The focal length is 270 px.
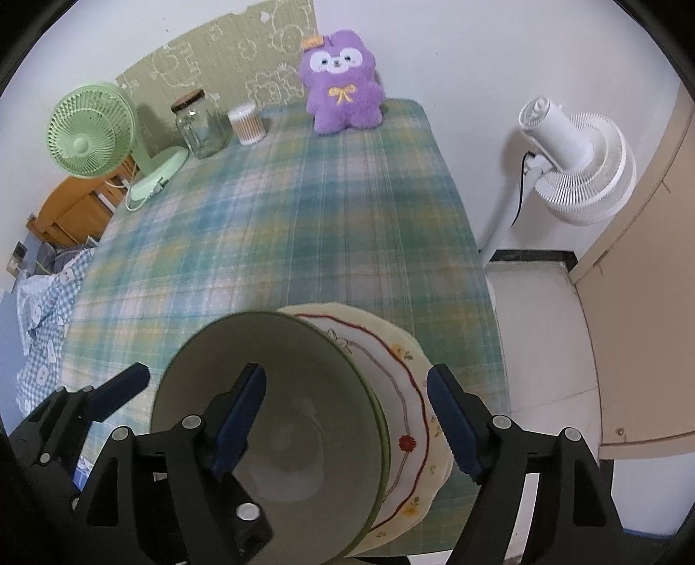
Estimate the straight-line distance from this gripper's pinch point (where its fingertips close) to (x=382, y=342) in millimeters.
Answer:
62

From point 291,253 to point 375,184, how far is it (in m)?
0.144

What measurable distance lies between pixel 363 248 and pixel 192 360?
20.7 cm

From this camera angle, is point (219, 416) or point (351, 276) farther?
point (351, 276)

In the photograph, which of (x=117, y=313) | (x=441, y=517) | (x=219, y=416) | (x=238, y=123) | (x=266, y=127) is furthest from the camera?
(x=266, y=127)

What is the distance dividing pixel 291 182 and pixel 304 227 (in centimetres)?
9.4

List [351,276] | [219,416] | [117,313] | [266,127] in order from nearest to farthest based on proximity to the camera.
[219,416] → [351,276] → [117,313] → [266,127]

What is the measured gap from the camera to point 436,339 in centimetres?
23.0

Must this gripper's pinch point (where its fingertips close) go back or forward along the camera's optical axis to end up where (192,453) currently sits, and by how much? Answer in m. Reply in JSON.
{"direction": "back", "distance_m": 0.072}

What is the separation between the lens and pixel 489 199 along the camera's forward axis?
2.339 feet

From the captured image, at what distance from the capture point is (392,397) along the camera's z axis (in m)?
0.173

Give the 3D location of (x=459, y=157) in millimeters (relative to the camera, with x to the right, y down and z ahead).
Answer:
(299, -368, 589)

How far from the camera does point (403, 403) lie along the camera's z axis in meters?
0.169

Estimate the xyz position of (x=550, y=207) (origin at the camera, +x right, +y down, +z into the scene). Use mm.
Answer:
(435, -191, 423)

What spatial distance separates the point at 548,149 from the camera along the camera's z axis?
345mm

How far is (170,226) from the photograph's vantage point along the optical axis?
359mm

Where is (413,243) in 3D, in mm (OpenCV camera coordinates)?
(73, -58, 278)

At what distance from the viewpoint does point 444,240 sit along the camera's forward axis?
276 millimetres

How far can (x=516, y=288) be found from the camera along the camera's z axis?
38.40 inches

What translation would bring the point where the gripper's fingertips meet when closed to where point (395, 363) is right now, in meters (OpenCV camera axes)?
(0.034, 0.009, 0.049)

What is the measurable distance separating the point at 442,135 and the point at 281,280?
547mm

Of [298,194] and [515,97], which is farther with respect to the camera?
[515,97]

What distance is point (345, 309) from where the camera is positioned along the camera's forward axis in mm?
209

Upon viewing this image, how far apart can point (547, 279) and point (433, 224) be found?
3.501 ft

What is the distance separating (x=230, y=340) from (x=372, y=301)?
6.02 inches

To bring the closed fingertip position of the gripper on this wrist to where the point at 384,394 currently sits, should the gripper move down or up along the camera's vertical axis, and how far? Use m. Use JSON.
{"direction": "down", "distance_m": 0.031}
